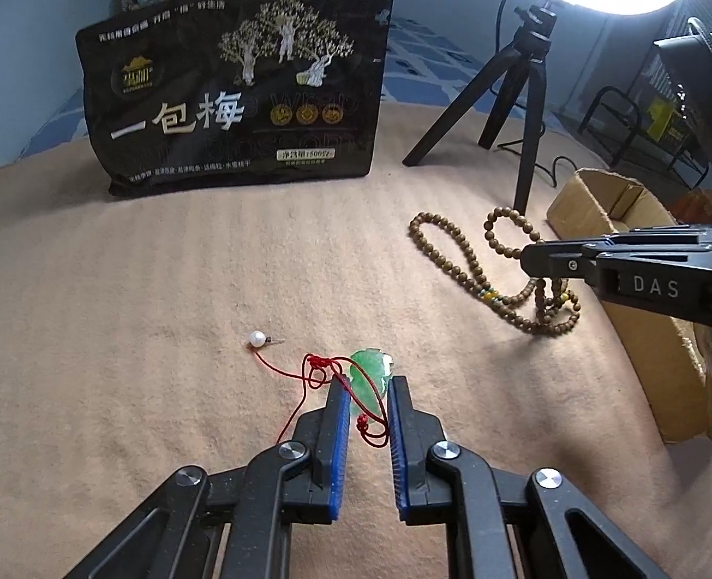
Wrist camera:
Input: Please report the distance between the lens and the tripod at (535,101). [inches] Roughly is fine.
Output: Roughly 9 inches.
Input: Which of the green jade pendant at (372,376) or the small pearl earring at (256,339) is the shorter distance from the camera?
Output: The green jade pendant.
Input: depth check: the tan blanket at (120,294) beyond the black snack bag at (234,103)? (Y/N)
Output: N.
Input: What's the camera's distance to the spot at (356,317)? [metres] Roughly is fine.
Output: Roughly 0.20 metres.
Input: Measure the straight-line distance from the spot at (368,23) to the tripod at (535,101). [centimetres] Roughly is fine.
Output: Roughly 15 centimetres.
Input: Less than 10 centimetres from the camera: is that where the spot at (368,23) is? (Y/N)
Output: N.
